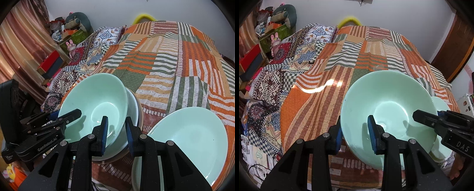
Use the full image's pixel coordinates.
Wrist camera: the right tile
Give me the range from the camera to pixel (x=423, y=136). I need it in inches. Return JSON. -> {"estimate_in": 4.2}
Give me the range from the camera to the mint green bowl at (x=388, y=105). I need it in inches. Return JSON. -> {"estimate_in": 6.1}
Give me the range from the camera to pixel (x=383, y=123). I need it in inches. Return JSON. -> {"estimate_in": 5.6}
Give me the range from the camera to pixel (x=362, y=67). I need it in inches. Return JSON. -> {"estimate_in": 11.2}
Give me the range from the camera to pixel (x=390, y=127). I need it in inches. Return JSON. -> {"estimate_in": 5.5}
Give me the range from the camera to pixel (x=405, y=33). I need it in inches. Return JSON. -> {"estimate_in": 47.8}
